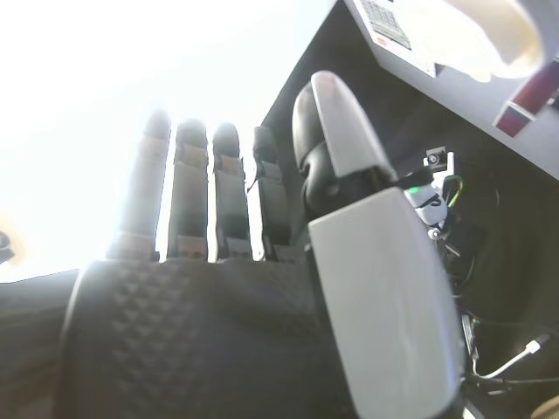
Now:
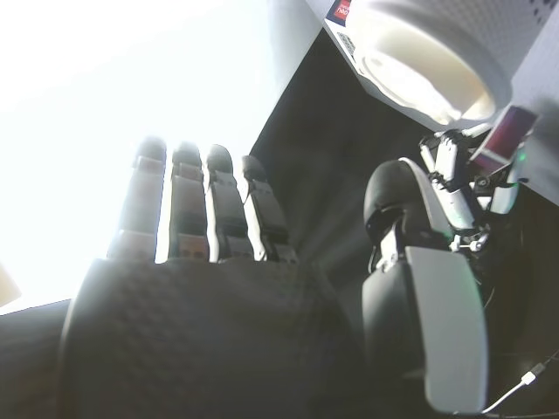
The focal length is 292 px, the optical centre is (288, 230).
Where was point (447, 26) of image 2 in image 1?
out of view
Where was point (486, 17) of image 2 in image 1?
out of view
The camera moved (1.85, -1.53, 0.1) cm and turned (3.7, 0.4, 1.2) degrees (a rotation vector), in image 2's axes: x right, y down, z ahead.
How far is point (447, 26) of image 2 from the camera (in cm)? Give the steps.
In image 1: out of view, so can't triangulate
Depth ≈ 12.0 cm
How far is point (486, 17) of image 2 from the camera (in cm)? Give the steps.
In image 1: out of view, so can't triangulate
Depth ≈ 11.9 cm
